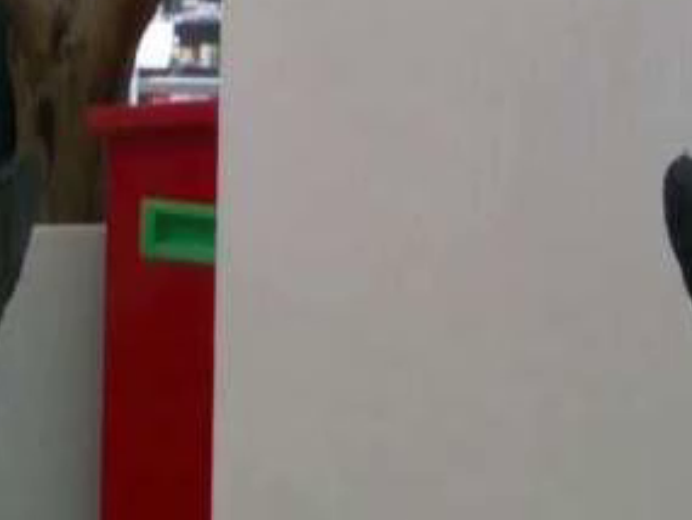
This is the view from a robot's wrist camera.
Prompt: From the spot at pixel (554, 76), how far is the spot at pixel (540, 273) in cm? A rough figure will do.
Response: Approximately 9 centimeters.

Prompt: depth from camera for the spot at pixel (528, 479)
(in cm) A rough figure will do.
Response: Approximately 49 centimeters.

Prompt: Give me the depth of the spot at pixel (540, 273). (in cm) A rough figure will do.
Response: Approximately 48 centimeters.

Prompt: Give me the range from the camera to the spot at pixel (59, 317). (in cm) A rough figure will do.
Response: Approximately 76 centimeters.

Prompt: How far into the scene is the spot at pixel (472, 66), counting from the camera in cm? A rough figure will do.
Response: Approximately 47 centimeters.

Prompt: Checking: how far is the spot at pixel (430, 280) from my camera right now in cm? A rough figure will do.
Response: Approximately 49 centimeters.

Prompt: How far is the spot at pixel (59, 317) from the spot at pixel (528, 479) in cm? A rough figure will do.
Response: Approximately 48 centimeters.

Prompt: Tell me the distance between the camera and the spot at pixel (430, 504). (in cm) A rough figure will do.
Response: Approximately 50 centimeters.

